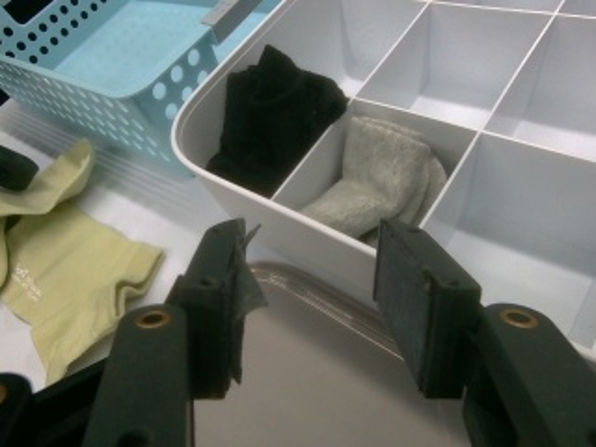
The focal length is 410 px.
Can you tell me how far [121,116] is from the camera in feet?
0.784

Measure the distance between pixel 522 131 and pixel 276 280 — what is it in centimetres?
15.8

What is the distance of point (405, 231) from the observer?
95mm

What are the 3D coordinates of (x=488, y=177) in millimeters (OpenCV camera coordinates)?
(84, -20, 183)

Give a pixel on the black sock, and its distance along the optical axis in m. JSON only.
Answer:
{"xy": [276, 107], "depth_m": 0.174}

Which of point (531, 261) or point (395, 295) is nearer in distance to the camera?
point (395, 295)

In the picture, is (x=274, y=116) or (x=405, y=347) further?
(x=274, y=116)

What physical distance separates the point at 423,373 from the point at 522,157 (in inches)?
4.79

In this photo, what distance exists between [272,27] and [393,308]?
0.179 meters

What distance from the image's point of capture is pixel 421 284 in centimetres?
7.7

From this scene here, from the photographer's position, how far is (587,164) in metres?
0.151

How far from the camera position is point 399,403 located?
0.169 meters

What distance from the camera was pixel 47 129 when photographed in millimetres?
354

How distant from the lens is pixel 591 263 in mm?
183

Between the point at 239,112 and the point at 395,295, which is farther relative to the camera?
the point at 239,112

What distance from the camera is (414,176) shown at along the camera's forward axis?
0.168 metres

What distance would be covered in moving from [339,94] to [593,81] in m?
0.126

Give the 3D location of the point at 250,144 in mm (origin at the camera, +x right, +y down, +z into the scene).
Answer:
(-23, -38, 196)
